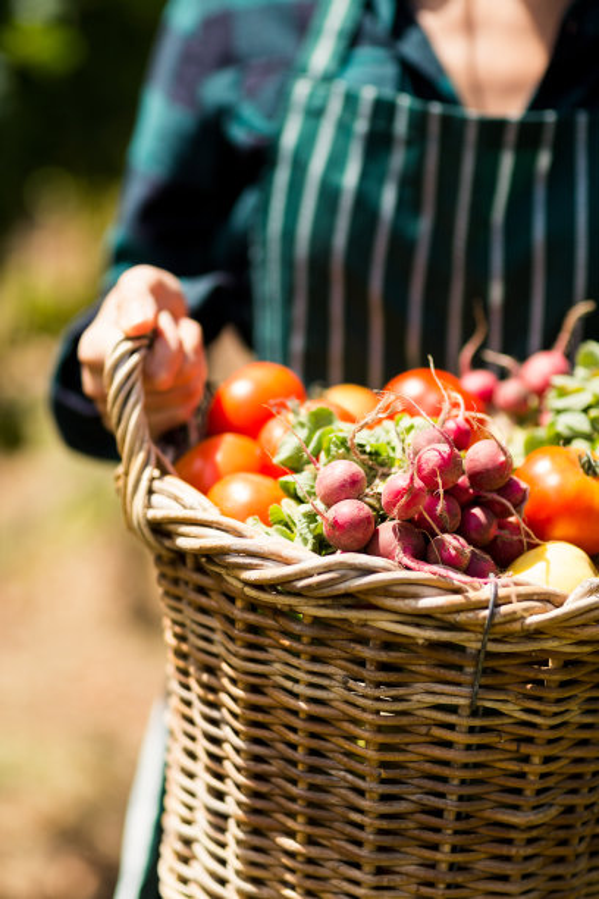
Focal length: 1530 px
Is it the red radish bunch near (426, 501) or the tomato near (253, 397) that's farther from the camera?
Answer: The tomato is the farther one.
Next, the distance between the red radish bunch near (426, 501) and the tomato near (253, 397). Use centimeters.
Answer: About 19.9 cm, straight-line.
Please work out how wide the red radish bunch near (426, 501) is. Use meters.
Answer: I'd estimate 0.118 m.
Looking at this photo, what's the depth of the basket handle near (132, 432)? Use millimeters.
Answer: Around 897 mm.
